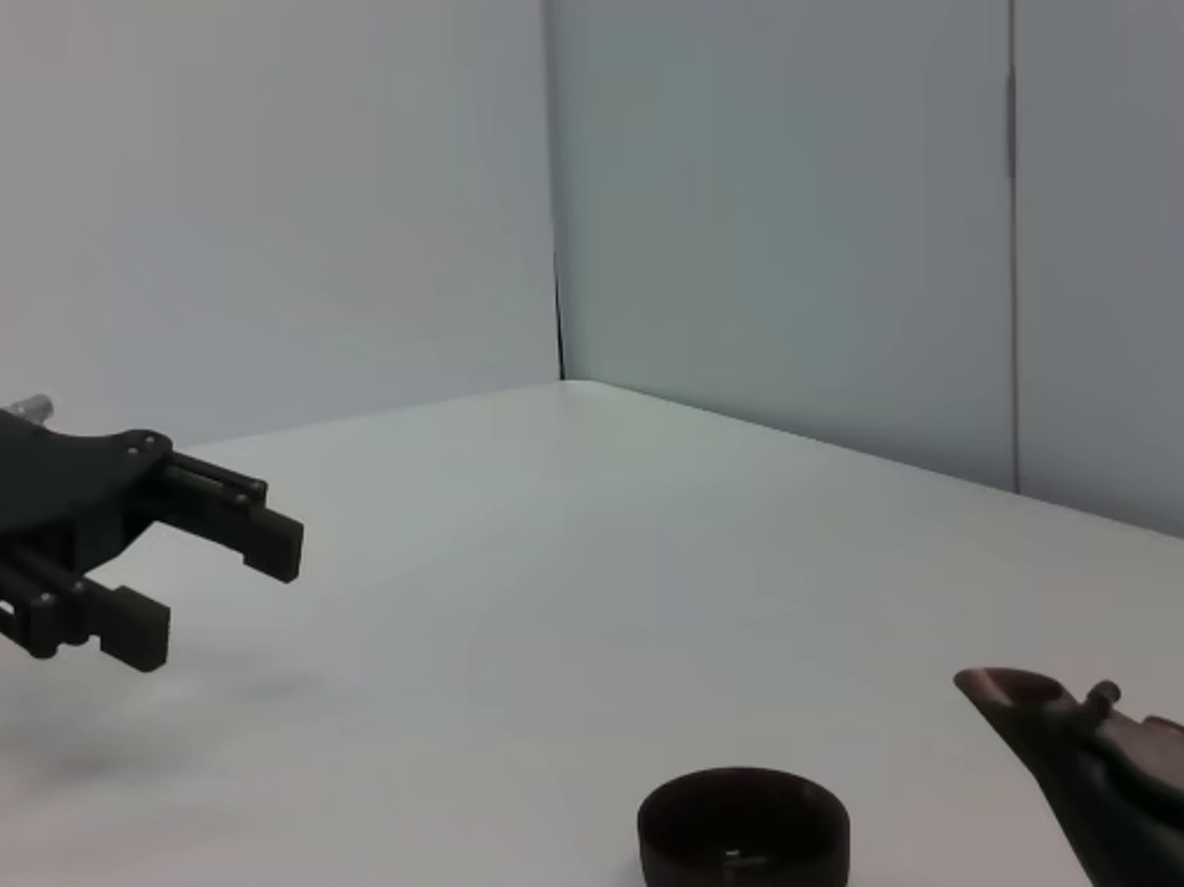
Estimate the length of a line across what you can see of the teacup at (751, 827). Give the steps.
Real span: about 5.3 cm
Opposite edges: (638, 827), (848, 827)
Apparent span = 848 - 638 = 210 px
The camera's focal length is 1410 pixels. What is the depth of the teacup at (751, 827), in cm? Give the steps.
Depth = focal length * real span / apparent span = 1410 * 5.3 / 210 = 35.6 cm
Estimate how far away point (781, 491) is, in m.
0.713
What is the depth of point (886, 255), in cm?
74.8
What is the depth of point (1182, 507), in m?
0.625
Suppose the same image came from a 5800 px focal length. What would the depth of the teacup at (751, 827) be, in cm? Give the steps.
Depth = focal length * real span / apparent span = 5800 * 5.3 / 210 = 146.4 cm
